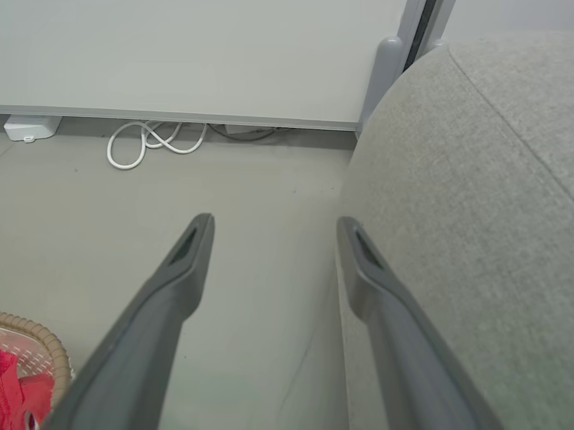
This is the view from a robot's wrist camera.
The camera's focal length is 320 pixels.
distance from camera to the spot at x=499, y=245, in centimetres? Approximately 12.6 centimetres.
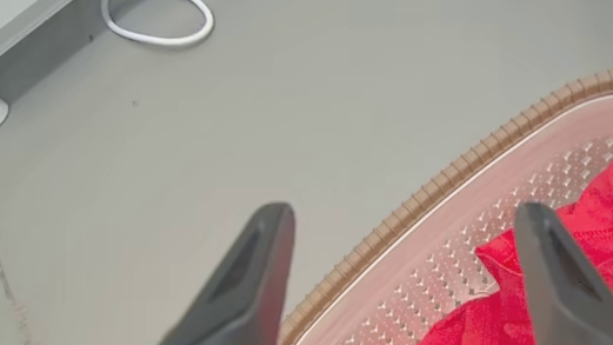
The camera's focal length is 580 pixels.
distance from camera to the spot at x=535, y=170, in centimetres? Approximately 29.9 centimetres.
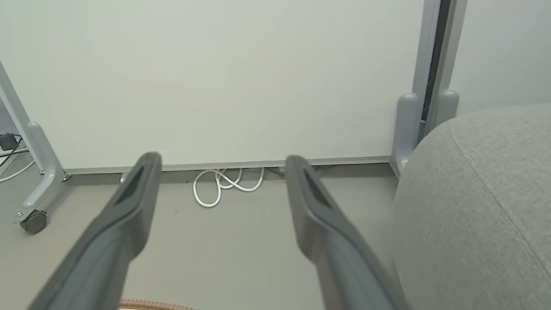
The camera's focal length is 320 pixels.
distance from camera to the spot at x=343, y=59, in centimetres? Approximately 68.3 centimetres.
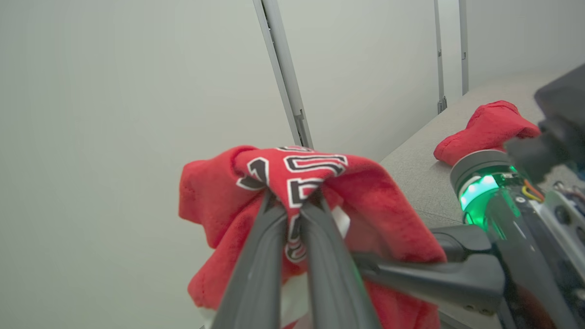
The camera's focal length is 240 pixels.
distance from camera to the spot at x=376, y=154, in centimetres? Approximately 108.9 centimetres.
